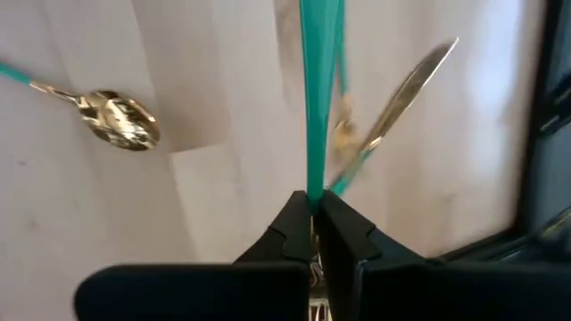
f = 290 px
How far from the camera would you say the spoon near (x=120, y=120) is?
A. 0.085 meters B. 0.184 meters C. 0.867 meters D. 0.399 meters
B.
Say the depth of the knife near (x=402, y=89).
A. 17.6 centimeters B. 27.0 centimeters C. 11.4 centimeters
B.
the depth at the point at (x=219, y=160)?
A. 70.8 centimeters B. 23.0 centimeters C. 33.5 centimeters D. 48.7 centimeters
B.
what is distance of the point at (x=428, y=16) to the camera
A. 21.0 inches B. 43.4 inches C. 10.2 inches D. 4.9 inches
C.
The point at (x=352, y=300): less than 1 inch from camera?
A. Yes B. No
B.
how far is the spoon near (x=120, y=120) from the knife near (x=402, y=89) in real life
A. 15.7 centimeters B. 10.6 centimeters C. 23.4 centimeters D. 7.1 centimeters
C.
